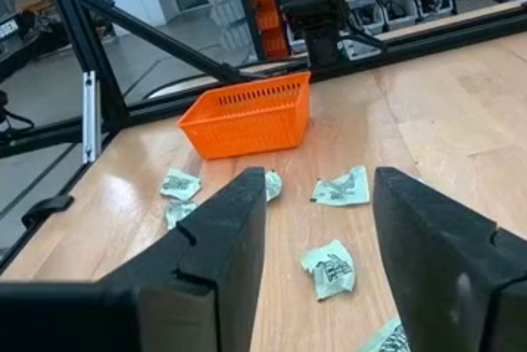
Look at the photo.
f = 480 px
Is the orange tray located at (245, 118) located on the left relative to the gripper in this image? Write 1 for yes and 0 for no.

1

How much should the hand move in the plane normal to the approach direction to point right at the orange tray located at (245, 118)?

left: 1.7 in, down: 5.7 in

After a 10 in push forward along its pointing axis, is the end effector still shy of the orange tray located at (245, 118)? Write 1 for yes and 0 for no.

1

